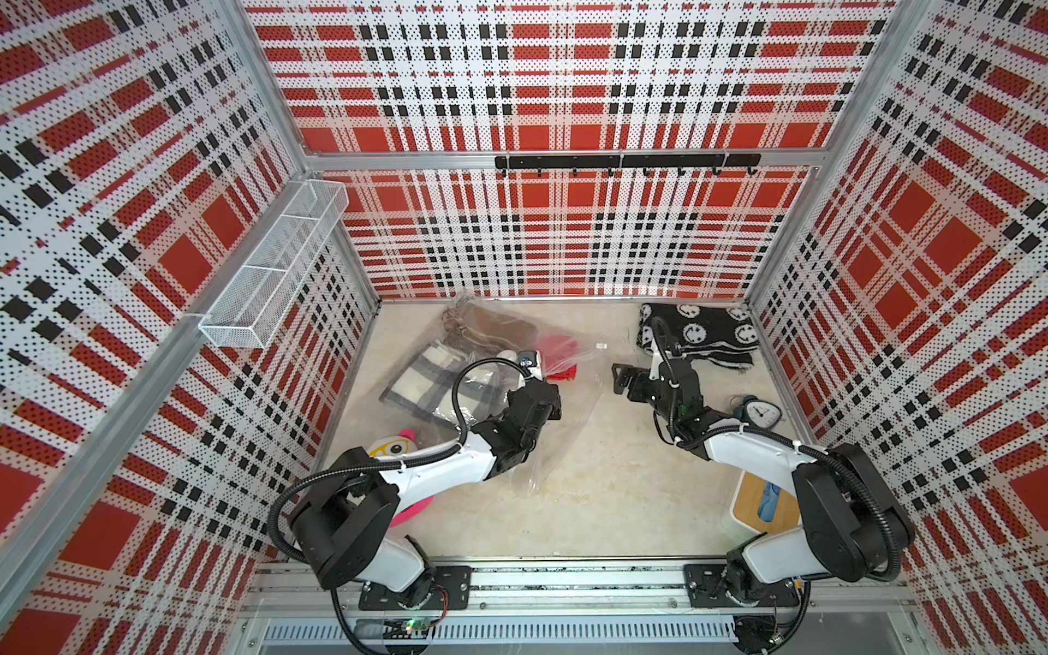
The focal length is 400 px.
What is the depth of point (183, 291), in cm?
62.5
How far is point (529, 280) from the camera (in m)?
1.244
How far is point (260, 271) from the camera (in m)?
0.740
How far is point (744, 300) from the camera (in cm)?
126.9
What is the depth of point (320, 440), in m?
0.997
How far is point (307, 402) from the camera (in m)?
0.953
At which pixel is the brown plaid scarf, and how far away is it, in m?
(466, 323), 1.098 m
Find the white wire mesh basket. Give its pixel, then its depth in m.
(244, 315), 0.693 m
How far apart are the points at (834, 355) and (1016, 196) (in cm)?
43.5
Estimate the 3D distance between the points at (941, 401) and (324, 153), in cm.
130.3
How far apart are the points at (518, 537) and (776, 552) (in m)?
0.462
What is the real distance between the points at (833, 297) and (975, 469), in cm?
43.0
